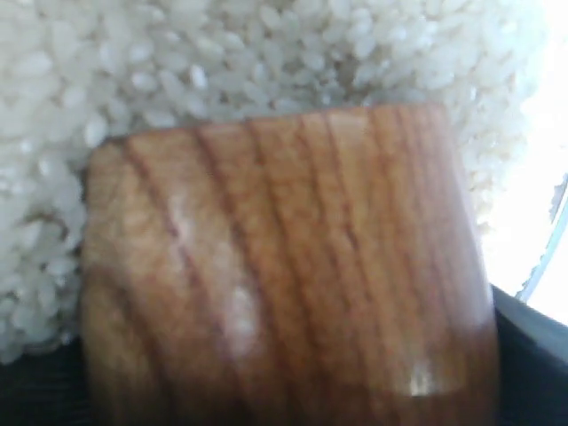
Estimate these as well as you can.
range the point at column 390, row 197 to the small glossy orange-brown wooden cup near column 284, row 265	2.0 centimetres
